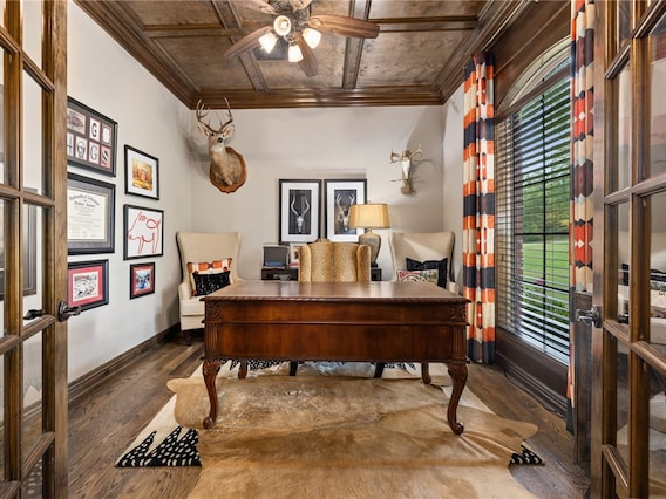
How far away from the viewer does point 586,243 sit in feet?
5.81

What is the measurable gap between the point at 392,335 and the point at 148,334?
8.52 ft

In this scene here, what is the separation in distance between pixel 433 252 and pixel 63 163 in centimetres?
344

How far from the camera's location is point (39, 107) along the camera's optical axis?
945 mm

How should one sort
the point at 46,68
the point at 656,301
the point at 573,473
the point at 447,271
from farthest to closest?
1. the point at 447,271
2. the point at 573,473
3. the point at 46,68
4. the point at 656,301

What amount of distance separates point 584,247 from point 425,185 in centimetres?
271

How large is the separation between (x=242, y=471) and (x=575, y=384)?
1696mm

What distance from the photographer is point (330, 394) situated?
7.67 ft

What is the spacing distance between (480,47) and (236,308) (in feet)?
10.4

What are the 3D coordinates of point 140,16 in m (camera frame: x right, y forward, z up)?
(-1.62, 2.72, 1.95)

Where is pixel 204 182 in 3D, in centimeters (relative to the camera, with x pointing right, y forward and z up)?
(-170, 431, 89)

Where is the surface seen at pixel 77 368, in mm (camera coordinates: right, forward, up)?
(-1791, 2249, -835)

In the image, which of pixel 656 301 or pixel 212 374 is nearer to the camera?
pixel 656 301

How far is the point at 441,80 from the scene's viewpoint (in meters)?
4.00

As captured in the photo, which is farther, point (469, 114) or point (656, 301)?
point (469, 114)

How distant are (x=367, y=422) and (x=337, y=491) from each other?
0.57 metres

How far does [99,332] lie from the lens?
8.22 ft

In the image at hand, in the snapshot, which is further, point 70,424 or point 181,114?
point 181,114

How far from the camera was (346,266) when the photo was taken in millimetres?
2954

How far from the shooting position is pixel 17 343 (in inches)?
31.0

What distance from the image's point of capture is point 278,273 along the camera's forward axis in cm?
396

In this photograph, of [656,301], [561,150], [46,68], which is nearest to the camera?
[656,301]

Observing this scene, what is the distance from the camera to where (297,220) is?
438 cm
